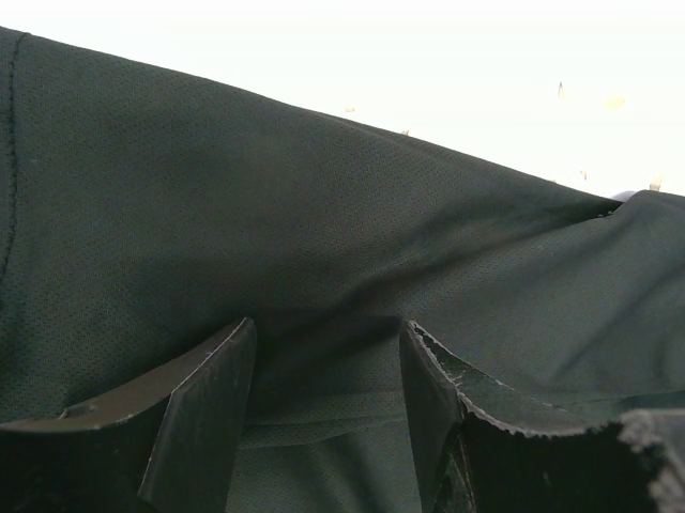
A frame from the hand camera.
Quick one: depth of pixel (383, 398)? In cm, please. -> About 16.2 cm
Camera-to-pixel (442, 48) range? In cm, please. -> About 15.8 cm
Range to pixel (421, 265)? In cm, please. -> About 16.0 cm
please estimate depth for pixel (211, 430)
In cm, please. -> About 9.9 cm
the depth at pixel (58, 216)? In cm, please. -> About 12.1 cm
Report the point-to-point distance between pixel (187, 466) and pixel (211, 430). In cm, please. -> About 1.4 cm
